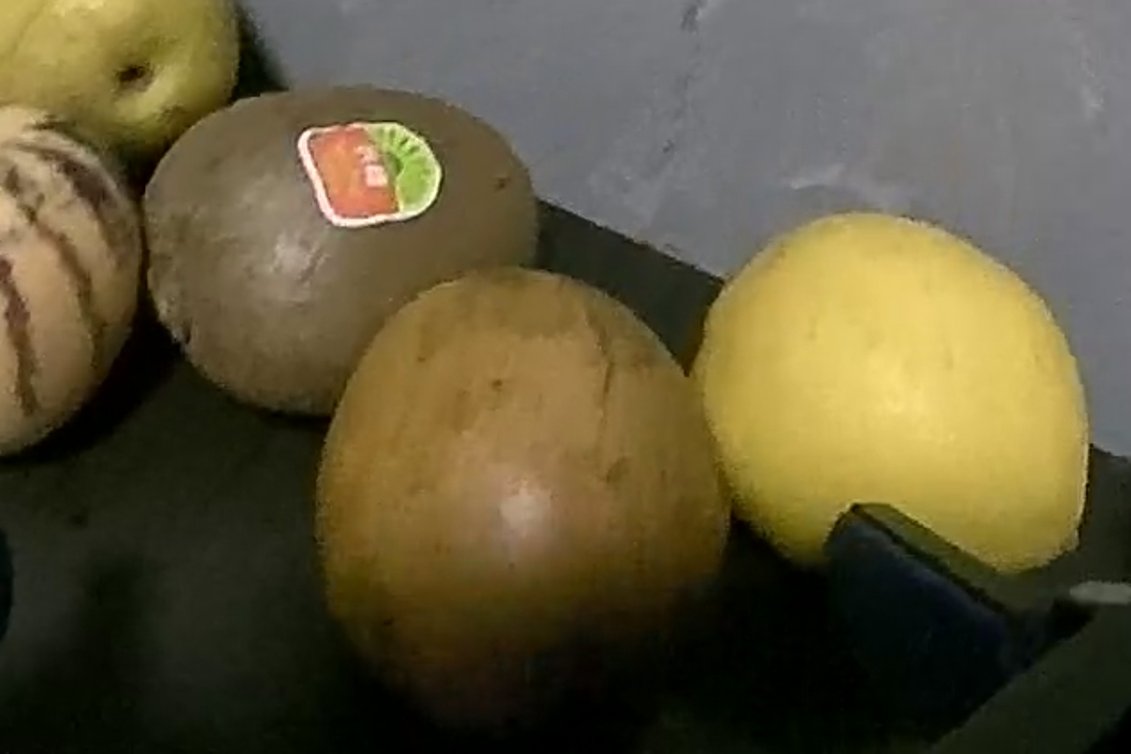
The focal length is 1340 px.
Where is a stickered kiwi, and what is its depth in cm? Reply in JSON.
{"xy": [343, 243], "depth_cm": 19.3}
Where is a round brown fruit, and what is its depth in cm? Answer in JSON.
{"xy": [523, 494], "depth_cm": 15.9}
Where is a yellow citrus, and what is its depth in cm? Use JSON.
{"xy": [900, 386], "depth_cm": 16.9}
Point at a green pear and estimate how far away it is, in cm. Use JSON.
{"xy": [92, 18], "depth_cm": 22.1}
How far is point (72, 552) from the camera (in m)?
0.200
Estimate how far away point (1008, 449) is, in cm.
16.8
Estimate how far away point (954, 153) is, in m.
0.206
